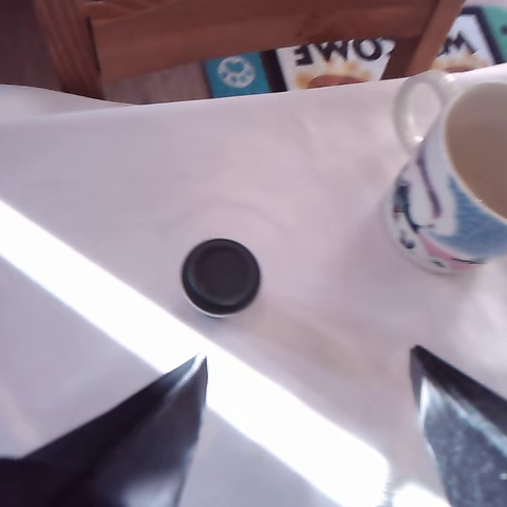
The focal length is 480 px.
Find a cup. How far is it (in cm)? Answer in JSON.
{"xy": [498, 179], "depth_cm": 28.2}
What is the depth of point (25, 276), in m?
0.24
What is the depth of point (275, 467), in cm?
23.8
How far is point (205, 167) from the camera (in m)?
0.28
